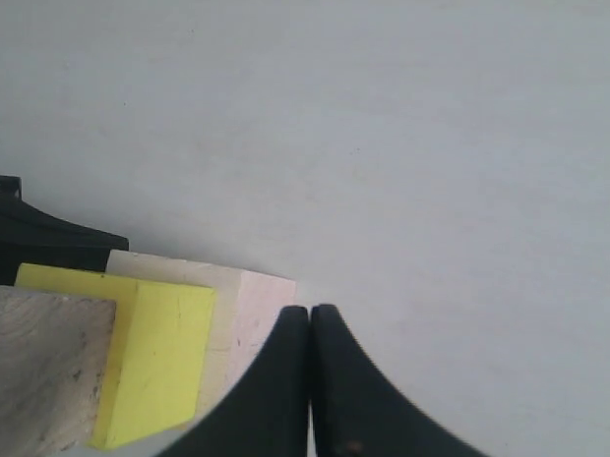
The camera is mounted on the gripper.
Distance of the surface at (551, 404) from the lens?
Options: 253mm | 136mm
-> 253mm
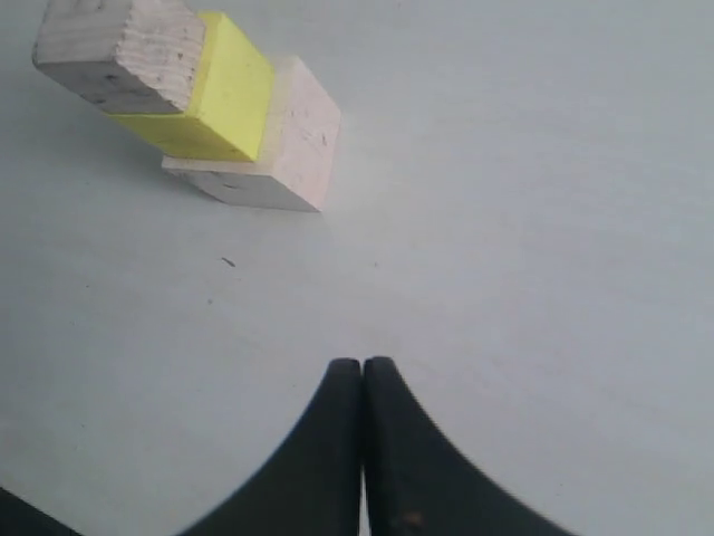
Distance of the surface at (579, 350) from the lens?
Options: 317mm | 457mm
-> 317mm
